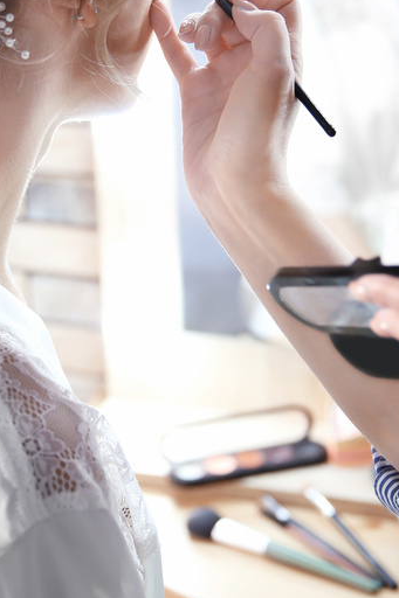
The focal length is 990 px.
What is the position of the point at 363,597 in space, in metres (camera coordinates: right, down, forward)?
(0.18, 0.33, 1.15)

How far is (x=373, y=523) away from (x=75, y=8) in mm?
783

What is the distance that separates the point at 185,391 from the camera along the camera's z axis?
1502 millimetres

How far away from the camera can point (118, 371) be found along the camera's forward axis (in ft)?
4.96

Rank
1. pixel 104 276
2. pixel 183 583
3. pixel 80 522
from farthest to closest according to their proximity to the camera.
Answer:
pixel 104 276 > pixel 183 583 > pixel 80 522

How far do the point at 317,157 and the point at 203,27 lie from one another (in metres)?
0.41

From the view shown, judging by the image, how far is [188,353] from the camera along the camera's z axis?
1.47 metres

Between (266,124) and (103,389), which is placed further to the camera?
(103,389)

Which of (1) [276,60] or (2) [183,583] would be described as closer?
(1) [276,60]

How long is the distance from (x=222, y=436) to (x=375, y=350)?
818 millimetres

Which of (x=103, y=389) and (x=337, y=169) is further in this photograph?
(x=103, y=389)

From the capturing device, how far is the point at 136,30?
2.84 feet

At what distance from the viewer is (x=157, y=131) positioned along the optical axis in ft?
4.39

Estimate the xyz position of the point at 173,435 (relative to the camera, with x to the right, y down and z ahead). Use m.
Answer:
(-0.04, 0.19, 1.40)

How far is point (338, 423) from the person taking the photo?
1.37 meters

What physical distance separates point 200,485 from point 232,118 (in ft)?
1.95

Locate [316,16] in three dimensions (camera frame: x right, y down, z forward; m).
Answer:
(0.14, -0.35, 1.22)

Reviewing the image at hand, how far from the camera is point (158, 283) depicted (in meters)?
1.42

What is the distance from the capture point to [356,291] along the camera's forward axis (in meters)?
0.56

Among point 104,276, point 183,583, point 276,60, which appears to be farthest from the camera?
point 104,276

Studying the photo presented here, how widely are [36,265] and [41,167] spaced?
0.51 feet

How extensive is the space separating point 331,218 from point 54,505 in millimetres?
730

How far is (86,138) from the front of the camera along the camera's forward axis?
1355 millimetres
